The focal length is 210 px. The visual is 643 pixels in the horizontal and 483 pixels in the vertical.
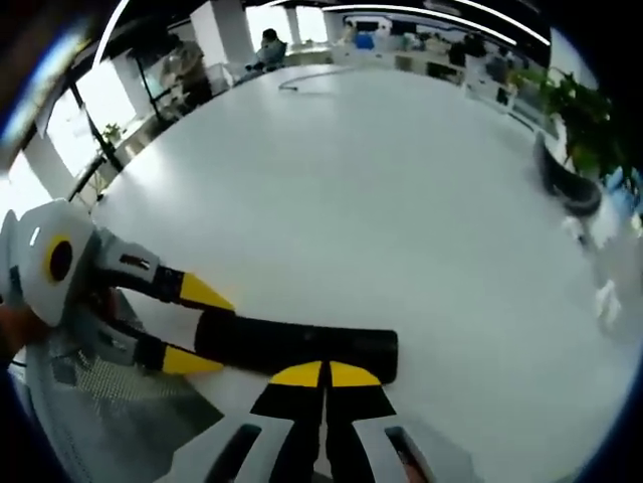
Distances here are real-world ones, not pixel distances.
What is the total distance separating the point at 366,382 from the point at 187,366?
0.119m

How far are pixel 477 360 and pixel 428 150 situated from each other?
27.0cm

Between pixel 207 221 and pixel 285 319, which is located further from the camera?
pixel 207 221

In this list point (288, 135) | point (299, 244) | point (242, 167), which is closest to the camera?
point (299, 244)

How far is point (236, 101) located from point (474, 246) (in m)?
0.746

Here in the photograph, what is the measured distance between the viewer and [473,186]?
0.673 ft

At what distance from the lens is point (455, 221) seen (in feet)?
0.598

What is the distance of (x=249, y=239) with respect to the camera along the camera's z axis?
198 millimetres

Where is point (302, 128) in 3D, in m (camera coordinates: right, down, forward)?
(-0.032, -0.223, 0.308)

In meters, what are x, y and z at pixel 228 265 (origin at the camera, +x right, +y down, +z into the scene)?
(-0.088, 0.004, 0.187)

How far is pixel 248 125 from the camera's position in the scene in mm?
356

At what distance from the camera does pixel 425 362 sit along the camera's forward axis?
126 millimetres

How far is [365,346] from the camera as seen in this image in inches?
4.87

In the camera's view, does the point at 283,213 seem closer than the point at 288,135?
Yes

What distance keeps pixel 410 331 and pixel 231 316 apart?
0.134m

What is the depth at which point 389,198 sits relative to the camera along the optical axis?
205mm

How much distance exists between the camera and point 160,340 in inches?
4.12

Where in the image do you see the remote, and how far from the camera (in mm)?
(296, 347), 131 mm
